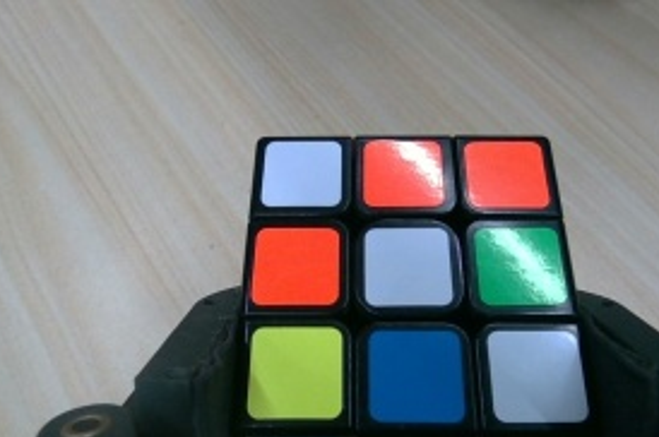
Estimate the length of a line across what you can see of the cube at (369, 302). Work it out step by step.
Actual size ≈ 5.1 cm
Opposite edges: (246, 302), (576, 302)
Apparent size = 576 − 246 = 330 px
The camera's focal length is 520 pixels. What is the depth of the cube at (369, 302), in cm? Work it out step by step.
Distance = focal length × actual size / apparent size = 520 × 5.1 / 330 = 8.0 cm
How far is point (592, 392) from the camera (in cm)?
7.8
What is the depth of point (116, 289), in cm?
14.9
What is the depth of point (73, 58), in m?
0.184
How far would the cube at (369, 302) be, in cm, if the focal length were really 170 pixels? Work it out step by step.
Distance = focal length × actual size / apparent size = 170 × 5.1 / 330 = 2.6 cm
